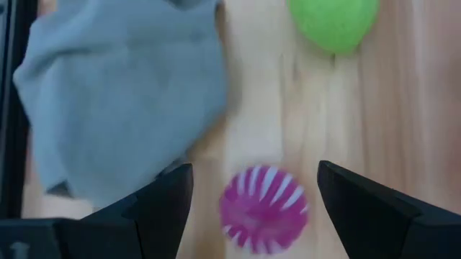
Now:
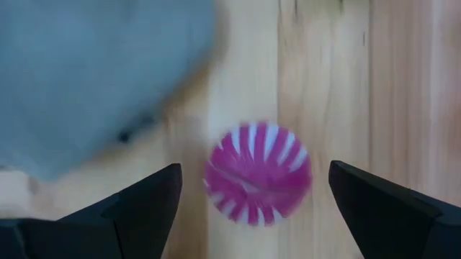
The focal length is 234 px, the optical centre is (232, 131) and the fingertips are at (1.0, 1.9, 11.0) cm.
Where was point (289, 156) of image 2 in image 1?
[283, 195]
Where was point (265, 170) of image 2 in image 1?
[263, 206]
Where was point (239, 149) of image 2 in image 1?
[244, 187]
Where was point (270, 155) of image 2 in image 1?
[267, 192]
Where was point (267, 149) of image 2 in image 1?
[266, 188]
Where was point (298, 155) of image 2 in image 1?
[293, 194]
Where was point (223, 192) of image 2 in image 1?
[231, 224]
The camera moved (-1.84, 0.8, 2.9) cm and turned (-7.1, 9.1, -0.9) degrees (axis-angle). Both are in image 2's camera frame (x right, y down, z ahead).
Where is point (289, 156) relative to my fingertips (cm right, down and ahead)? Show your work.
Match in image 1: (283, 195)
Lens distortion: small
With the camera's turn undone = (283, 195) rotated by (7.1, -9.1, 0.9) degrees = (243, 164)
Shift in x = 243 - 289 = -46 px
Pixels from centre = 243 - 232 = 11 px
Depth = (focal length * move right - pixels from centre * move ahead) / shift = (234 * (-1.84) - 11 * 2.9) / (-46) = (-430.56 - 31.9) / (-46) = -462.46 / (-46) = 10.1 cm
Right of the camera = (x - centre x) * depth / focal length = (289 - 232) * 10.1 / 234 = 2.5 cm
Down from the camera = (y - centre y) * depth / focal length = (156 - 131) * 10.1 / 234 = 1.1 cm
Offset = (right, down, depth) - fingertips = (2.5, 1.1, 10.1) - (1.0, 1.9, 11.0) = (1.5, -0.8, -0.9) cm
Would the fingertips close on that exact spot? maybe
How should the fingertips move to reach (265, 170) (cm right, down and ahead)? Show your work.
Match in image 1: (263, 206)
Lens distortion: small
With the camera's turn undone = (263, 206) rotated by (7.1, -9.1, 0.9) degrees = (224, 175)
Shift in x = 224 - 265 = -41 px
Pixels from centre = 224 - 232 = -8 px
Depth = (focal length * move right - pixels from centre * move ahead) / shift = (234 * (-1.84) - (-8) * 2.9) / (-41) = (-430.56 - (-23.2)) / (-41) = -407.36 / (-41) = 9.9 cm
Right of the camera = (x - centre x) * depth / focal length = (265 - 232) * 9.9 / 234 = 1.4 cm
Down from the camera = (y - centre y) * depth / focal length = (170 - 131) * 9.9 / 234 = 1.7 cm
Offset = (right, down, depth) - fingertips = (1.4, 1.7, 9.9) - (1.0, 1.9, 11.0) = (0.4, -0.2, -1.1) cm
Would the fingertips close on that exact spot? yes
